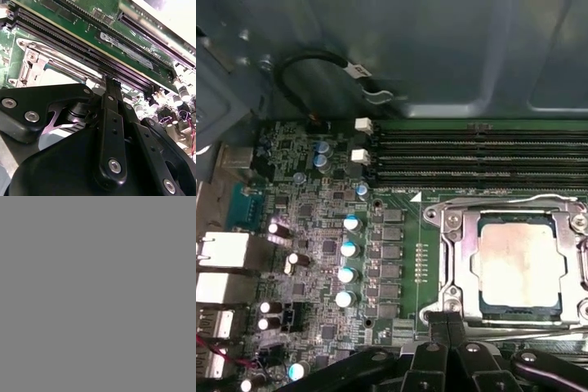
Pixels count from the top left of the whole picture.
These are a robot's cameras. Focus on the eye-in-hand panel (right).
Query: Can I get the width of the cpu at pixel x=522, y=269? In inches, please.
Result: Something like 1.9 inches.
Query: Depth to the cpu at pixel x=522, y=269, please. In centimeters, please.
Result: It's about 16.9 centimeters away.
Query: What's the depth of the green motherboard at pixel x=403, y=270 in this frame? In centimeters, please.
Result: I'd say 18.0 centimeters.
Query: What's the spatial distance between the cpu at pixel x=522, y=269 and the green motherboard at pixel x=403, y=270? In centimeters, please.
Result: 6.4 centimeters
